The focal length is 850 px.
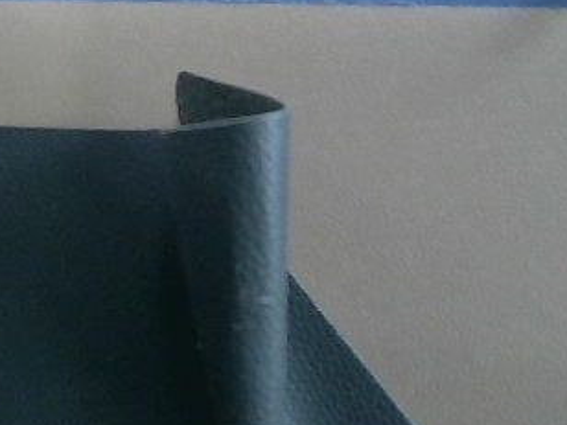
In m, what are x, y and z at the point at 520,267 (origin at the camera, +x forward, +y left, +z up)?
(0.186, -0.048, -0.011)

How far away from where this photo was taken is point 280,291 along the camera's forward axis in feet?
0.517

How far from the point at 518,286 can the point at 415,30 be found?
58mm

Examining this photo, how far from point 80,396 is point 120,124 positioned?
6.4cm

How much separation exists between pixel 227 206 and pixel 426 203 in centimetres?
5.6

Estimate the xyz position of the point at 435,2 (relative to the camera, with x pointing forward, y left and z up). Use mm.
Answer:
(189, -33, 46)

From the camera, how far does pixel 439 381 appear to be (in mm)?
188

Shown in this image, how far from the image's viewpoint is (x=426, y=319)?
18.9cm

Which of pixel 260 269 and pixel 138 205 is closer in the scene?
pixel 260 269

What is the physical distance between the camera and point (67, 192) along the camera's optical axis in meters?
0.200

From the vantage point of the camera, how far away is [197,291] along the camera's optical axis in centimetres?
15.9

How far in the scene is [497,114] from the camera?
18.7 cm

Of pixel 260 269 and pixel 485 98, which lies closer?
pixel 260 269

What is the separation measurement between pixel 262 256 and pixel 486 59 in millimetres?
72

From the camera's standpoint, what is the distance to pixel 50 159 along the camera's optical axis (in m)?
0.200

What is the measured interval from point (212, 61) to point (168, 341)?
2.57 inches

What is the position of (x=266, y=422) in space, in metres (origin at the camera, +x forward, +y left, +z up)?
(0.161, 0.004, -0.038)

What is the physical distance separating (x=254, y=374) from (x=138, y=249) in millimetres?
54

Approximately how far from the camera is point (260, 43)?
0.194 m

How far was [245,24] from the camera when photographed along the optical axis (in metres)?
0.195

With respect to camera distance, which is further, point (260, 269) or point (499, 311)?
point (499, 311)
